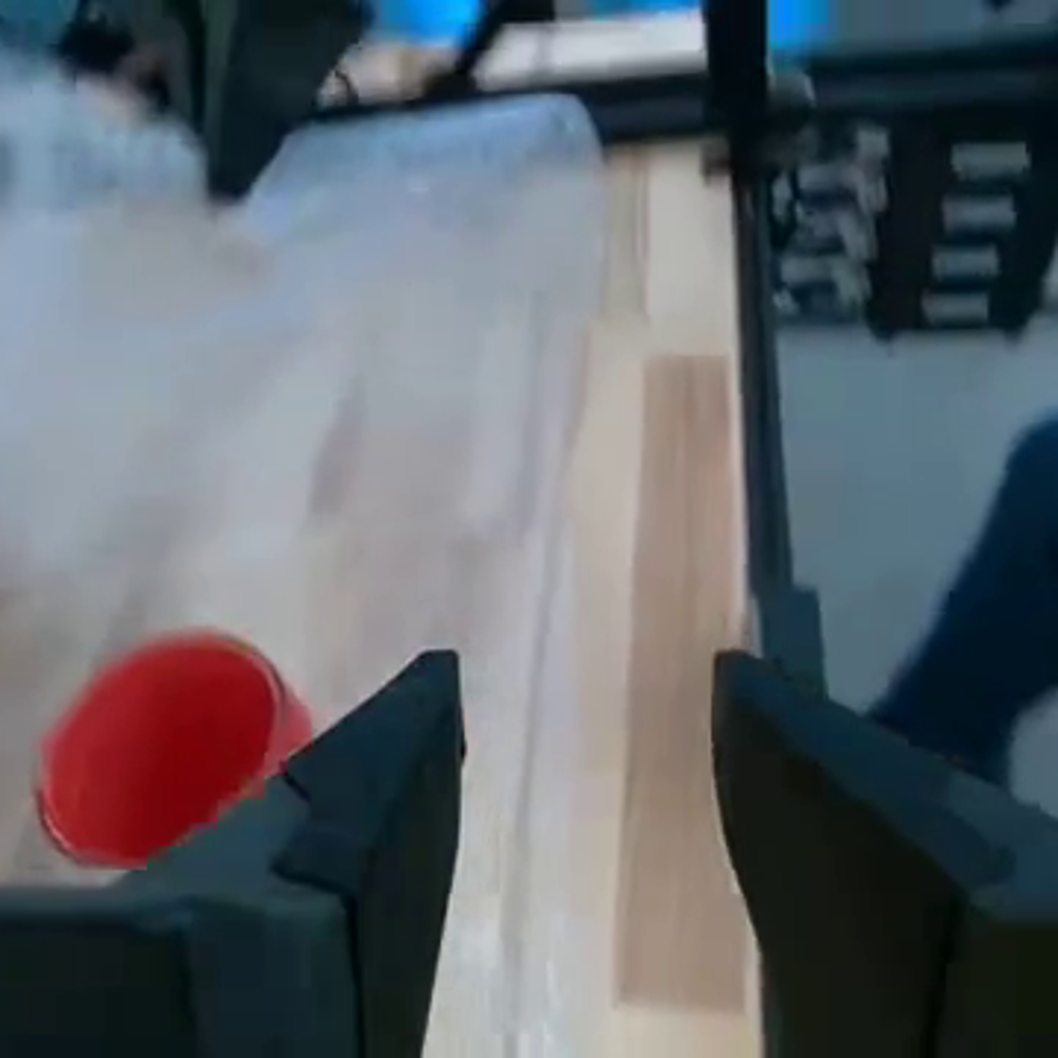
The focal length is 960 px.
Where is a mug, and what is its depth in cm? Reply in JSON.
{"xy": [163, 745], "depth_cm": 36.3}
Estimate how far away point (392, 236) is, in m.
0.643
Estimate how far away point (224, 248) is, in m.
0.667
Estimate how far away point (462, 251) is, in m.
0.622
